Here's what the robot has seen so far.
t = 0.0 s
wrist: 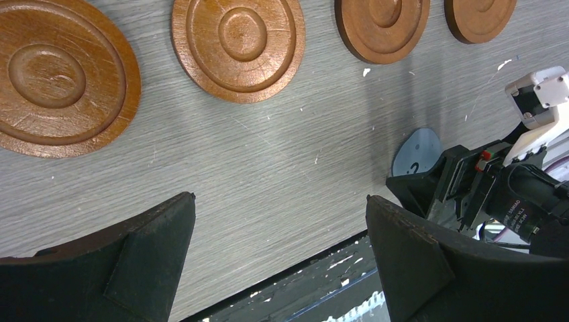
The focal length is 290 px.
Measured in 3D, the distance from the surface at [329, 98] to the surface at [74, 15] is 21 centimeters.
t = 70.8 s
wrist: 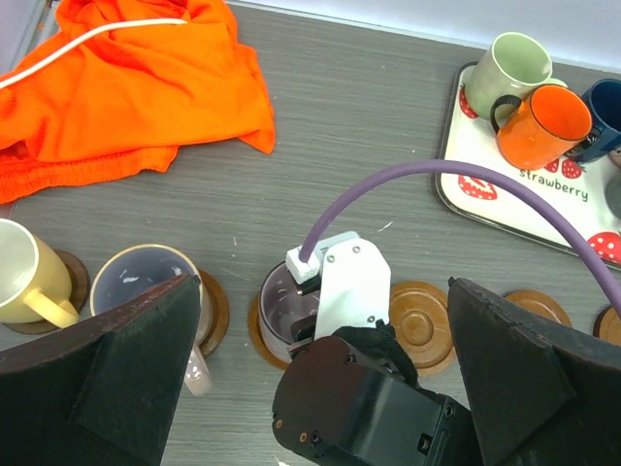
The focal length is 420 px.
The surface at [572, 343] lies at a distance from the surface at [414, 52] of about 64 centimeters.
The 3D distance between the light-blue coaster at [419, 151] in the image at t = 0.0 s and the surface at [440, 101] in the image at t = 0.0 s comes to 7 centimeters.
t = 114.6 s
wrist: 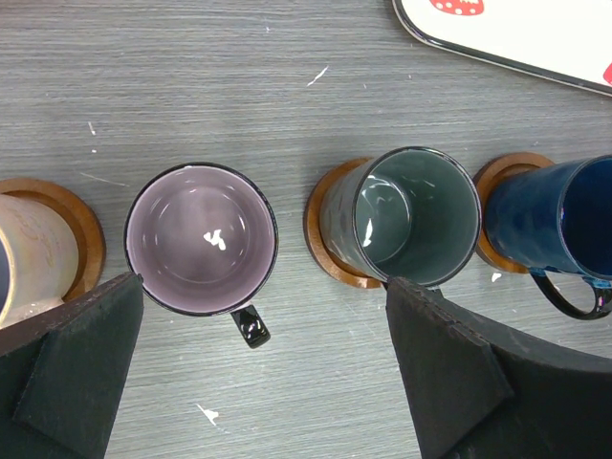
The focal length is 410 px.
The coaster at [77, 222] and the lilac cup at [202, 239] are 9 centimeters apart.
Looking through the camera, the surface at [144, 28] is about 31 centimeters away.
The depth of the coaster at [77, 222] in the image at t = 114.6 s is 29 centimeters.
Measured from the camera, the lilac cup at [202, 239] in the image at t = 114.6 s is 32 centimeters away.
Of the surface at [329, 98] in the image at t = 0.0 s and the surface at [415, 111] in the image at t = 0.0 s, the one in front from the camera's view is the surface at [329, 98] in the image at t = 0.0 s.
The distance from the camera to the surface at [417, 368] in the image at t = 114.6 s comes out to 12 centimeters.
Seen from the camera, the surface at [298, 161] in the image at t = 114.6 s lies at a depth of 34 centimeters.
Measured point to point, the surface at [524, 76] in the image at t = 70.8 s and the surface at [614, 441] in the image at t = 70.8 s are 62 centimeters apart.
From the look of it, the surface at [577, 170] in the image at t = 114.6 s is 30 centimeters from the camera.
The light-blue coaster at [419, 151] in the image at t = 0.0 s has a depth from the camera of 37 centimeters.
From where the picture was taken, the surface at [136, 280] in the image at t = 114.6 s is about 14 centimeters away.
